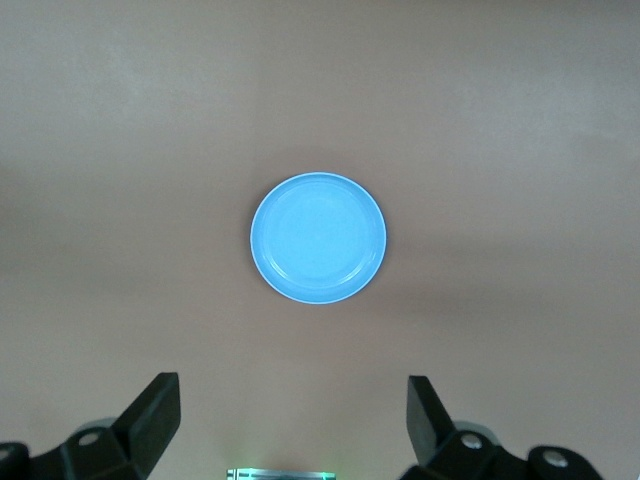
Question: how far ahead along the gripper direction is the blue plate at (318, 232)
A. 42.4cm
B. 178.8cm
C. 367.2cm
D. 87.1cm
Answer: A

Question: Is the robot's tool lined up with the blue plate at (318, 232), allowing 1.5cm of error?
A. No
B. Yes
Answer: A

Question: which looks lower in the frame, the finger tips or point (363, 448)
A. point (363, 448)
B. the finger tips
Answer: A

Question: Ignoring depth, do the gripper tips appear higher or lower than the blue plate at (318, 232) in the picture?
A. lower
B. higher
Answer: A

